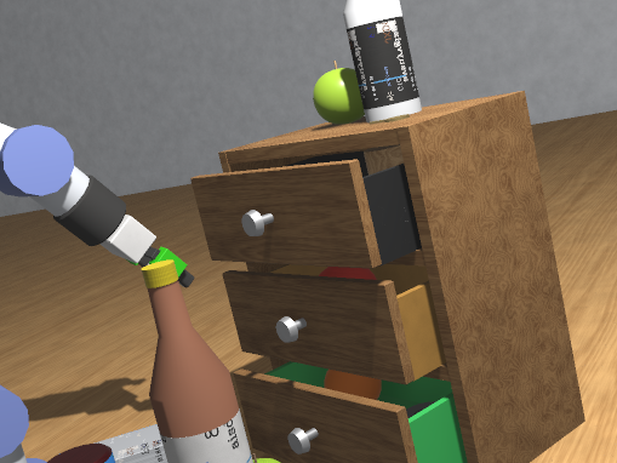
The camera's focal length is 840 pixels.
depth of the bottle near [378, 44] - 898 millimetres
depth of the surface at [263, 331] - 964 millimetres
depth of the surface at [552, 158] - 2767 millimetres
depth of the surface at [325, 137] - 867 millimetres
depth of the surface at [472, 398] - 816 millimetres
